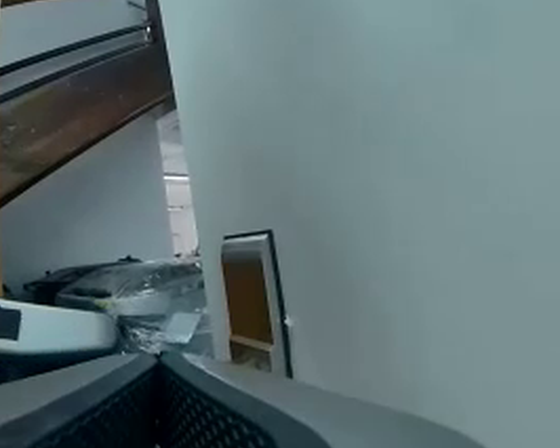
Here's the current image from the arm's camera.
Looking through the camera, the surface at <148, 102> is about 0.941 m away.
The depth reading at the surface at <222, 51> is 0.304 m.
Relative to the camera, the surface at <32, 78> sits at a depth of 1.748 m.
